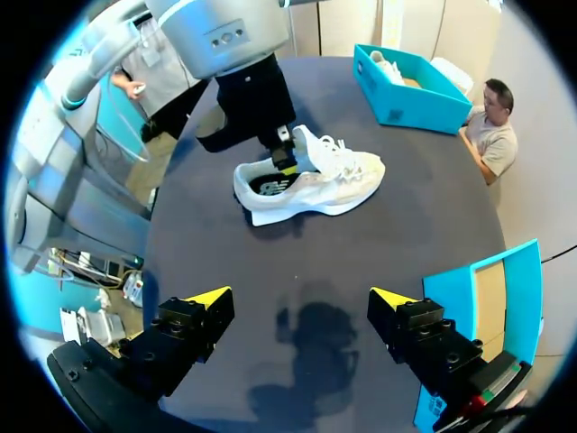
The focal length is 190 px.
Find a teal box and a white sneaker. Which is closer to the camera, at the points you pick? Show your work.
Teal box: at (437, 107), depth ≈ 35.0 cm
White sneaker: at (347, 178), depth ≈ 30.9 cm
Compare the depths: 30.9 < 35.0
Closer to the camera: white sneaker
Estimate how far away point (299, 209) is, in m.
0.345
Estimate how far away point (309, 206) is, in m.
0.334
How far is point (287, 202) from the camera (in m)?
0.307
